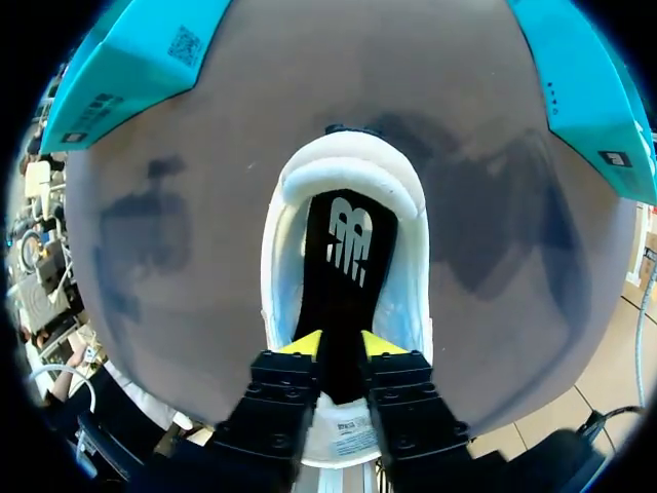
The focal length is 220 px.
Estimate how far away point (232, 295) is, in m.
0.20
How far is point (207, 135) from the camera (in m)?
0.16
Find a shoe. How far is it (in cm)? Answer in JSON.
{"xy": [345, 257], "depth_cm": 14.1}
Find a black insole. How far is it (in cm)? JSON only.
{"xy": [350, 230], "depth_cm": 13.4}
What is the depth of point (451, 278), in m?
0.19
